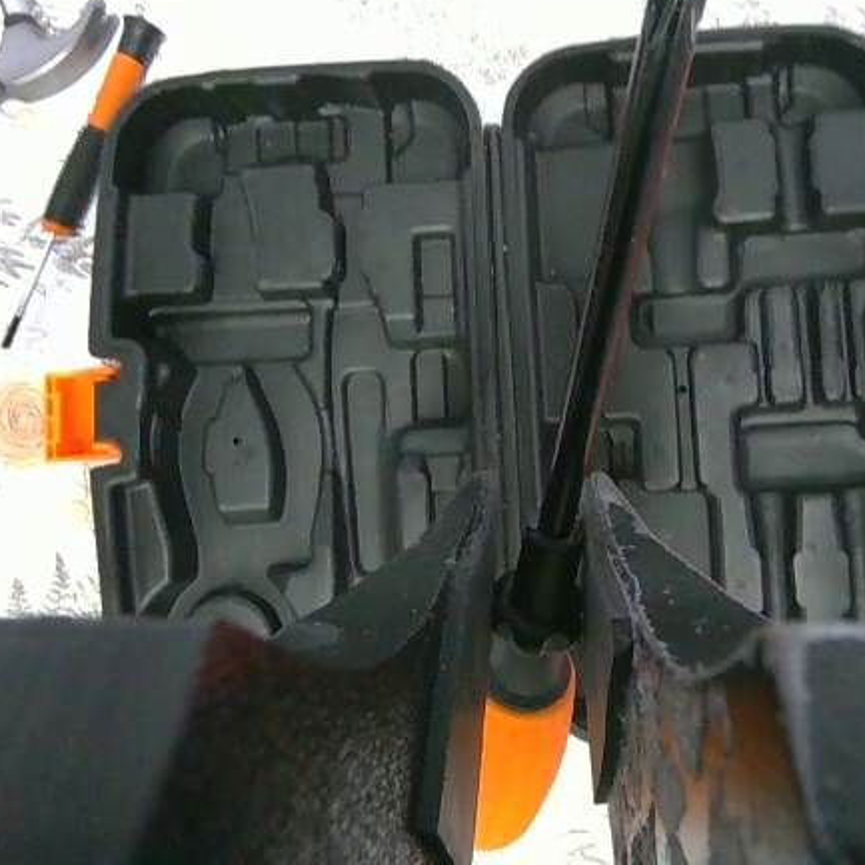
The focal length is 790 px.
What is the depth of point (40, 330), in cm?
31.9
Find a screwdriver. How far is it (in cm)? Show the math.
Location: (142, 36)
Edges: (11, 344), (147, 22)
Span in the image = √((147 − 11)² + (344 − 22)²) = 350 px
Physical span ≈ 14.3 cm
Depth = focal length × physical span ÷ span in the image = 790 × 14.3 ÷ 350 = 32.3 cm
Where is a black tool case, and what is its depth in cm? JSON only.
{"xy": [342, 266], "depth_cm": 30.2}
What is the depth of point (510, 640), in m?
0.13
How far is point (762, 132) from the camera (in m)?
0.29
